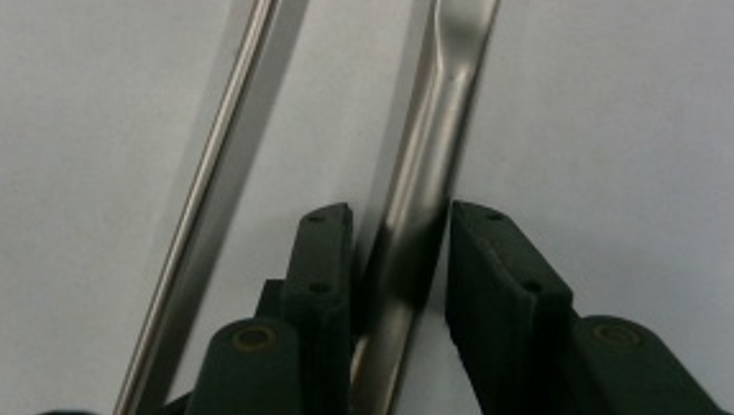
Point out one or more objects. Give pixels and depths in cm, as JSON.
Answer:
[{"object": "fork", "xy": [236, 108], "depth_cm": 10.6}, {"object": "knife", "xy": [466, 32], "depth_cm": 10.6}]

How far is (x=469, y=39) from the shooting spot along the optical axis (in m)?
0.106

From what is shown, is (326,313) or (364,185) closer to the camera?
(326,313)

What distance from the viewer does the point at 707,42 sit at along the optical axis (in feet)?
0.351

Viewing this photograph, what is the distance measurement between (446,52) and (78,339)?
0.093 meters

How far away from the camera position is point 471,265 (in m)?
0.084

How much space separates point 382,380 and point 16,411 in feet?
0.252

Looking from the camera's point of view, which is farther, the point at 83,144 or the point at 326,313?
the point at 83,144

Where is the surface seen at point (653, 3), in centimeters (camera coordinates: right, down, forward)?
(5.4, -3.9, 10.6)

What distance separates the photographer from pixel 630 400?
5.5 centimetres

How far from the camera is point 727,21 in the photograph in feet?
0.350

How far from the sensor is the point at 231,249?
109 millimetres

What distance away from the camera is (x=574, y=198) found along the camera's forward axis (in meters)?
0.110

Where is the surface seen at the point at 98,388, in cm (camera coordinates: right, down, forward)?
(-5.5, 3.7, 11.2)

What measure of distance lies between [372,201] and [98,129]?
0.055m

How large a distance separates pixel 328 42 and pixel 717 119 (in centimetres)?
7.7

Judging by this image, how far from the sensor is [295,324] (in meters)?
0.071
